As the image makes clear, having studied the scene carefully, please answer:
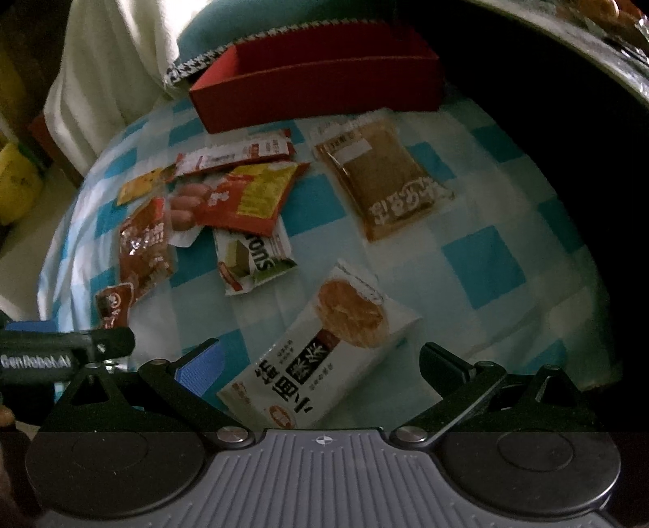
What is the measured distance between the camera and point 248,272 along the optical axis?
21.4 centimetres

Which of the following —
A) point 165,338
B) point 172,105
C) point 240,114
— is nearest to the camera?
point 165,338

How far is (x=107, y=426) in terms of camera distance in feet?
0.16

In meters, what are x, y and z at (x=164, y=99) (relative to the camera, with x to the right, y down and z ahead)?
(-0.292, -0.321, 0.432)

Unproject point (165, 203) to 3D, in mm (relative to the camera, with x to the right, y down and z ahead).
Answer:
(-152, -68, 257)

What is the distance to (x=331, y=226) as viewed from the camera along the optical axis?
0.24 m

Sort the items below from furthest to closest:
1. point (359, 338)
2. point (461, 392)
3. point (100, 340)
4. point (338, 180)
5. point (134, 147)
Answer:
point (134, 147) → point (338, 180) → point (359, 338) → point (100, 340) → point (461, 392)

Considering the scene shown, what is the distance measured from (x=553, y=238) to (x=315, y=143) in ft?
0.81

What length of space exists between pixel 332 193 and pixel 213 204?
0.334 ft

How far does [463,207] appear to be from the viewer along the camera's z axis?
0.763 ft

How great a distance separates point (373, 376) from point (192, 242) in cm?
17.8

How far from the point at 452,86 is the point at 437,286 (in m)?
0.30

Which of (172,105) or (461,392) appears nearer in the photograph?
(461,392)

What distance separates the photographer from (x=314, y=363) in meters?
0.18

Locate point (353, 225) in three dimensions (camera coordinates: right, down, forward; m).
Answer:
(0.023, -0.039, 0.238)

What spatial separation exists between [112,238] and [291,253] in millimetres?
219

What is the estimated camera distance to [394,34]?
345mm

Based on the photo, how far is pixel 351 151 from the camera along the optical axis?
0.25 metres

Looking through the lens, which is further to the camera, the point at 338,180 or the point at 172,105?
the point at 172,105

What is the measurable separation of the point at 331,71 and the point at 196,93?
0.15 m

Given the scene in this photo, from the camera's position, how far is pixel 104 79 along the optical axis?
34.6cm

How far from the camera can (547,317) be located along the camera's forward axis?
0.605 ft

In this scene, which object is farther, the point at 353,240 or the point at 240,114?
the point at 240,114
